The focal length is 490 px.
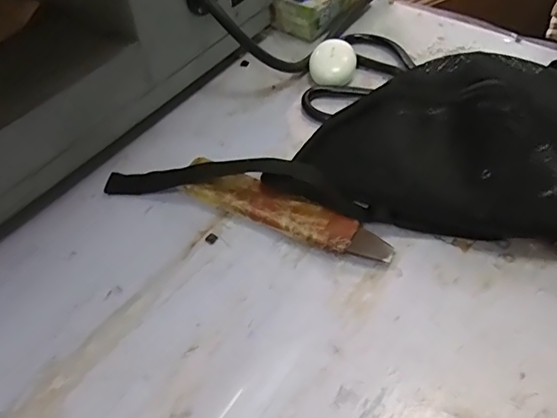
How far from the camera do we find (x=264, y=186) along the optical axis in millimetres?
400

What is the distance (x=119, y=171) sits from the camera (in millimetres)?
440

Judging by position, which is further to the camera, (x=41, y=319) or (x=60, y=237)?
(x=60, y=237)

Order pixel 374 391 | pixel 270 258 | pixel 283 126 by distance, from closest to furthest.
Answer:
pixel 374 391 → pixel 270 258 → pixel 283 126

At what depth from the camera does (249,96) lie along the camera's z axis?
501mm

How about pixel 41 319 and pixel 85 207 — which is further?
pixel 85 207

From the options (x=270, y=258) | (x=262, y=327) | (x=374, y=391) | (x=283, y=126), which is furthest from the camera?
(x=283, y=126)

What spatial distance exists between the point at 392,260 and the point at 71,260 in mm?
249

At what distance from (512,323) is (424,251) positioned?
7.8cm

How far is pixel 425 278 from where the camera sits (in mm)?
354

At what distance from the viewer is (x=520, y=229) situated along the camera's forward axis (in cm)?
35.2

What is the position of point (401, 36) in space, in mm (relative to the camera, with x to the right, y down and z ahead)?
(138, -193, 548)

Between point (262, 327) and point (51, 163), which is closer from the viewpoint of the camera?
point (262, 327)

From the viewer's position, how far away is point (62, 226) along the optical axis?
40.7cm

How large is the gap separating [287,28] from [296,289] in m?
0.330

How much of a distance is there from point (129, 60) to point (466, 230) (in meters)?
0.313

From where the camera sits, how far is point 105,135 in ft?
1.487

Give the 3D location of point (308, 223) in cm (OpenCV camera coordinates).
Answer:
(2.3, 1.1, 37.4)

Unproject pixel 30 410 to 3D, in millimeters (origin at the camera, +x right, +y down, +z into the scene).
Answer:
(-159, 130, 315)

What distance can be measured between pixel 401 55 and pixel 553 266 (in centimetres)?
26.8

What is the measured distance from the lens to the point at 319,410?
30.3 cm

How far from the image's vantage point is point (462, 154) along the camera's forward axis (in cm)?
37.0

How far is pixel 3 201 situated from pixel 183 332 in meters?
0.197
